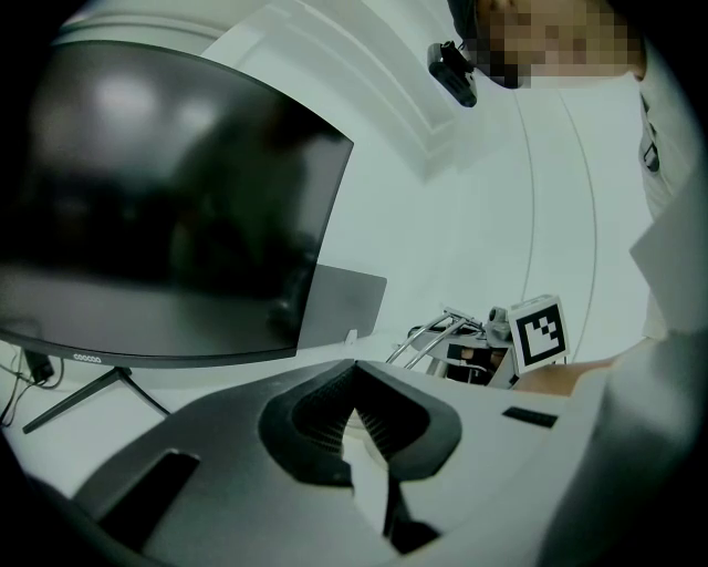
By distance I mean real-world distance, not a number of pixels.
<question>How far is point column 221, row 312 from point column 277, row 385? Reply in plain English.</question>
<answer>The real-world distance between point column 221, row 312 and point column 277, row 385 is approximately 6.2 inches.</answer>
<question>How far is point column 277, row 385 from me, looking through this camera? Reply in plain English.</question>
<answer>Point column 277, row 385 is at a depth of 2.6 inches.</answer>
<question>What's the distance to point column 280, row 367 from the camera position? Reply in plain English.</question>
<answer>The z-distance from the camera to point column 280, row 367 is 13.8 inches.</answer>
